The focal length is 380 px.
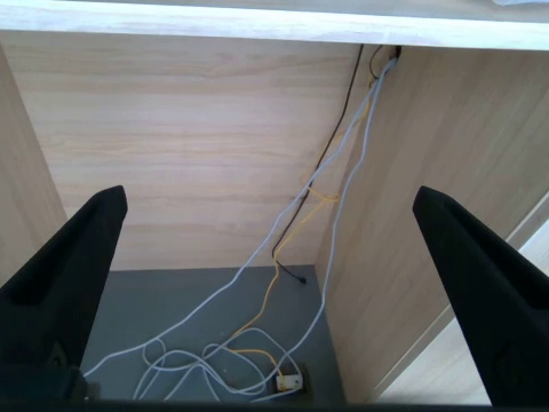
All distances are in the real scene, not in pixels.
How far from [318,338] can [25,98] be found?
91.0cm

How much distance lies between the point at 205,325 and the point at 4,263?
0.55 m

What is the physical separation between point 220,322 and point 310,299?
0.898 ft

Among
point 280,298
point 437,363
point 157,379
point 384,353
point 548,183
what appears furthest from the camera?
point 280,298

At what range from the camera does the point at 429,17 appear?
0.27m

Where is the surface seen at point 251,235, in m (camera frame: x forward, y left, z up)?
(1.074, 0.069, -0.086)

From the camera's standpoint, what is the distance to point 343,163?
922 mm

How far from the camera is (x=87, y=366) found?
0.93 metres

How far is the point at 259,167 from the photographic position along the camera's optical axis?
911mm

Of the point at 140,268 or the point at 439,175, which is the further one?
the point at 140,268

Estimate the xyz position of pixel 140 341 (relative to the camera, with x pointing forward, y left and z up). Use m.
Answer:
(0.978, 0.362, -0.366)

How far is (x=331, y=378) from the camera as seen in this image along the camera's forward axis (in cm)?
99.8

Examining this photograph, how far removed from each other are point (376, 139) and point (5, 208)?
2.336 ft

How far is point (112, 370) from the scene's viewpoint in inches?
36.58

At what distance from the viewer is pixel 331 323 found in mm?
1068

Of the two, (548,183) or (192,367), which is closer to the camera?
(548,183)

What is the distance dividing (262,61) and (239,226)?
46.5 cm

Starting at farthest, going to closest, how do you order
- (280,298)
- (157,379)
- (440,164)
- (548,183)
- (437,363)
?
1. (280,298)
2. (157,379)
3. (437,363)
4. (440,164)
5. (548,183)

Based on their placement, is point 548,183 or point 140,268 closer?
point 548,183

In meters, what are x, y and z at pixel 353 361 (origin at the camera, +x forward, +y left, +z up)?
(0.924, -0.191, -0.378)

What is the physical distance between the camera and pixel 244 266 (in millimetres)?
1159

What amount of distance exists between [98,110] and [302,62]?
41.7 centimetres

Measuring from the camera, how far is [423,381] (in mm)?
757
